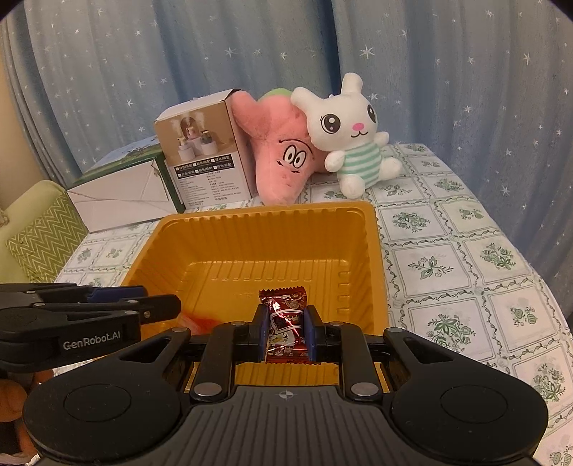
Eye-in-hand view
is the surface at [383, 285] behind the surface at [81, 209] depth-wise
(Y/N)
N

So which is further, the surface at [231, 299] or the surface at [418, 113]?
surface at [418, 113]

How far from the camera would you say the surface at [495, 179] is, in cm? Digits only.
53.9

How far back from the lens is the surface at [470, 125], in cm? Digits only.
48.9

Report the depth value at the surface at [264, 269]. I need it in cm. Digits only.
32.2

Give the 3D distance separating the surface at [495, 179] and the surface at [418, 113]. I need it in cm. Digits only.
28.8

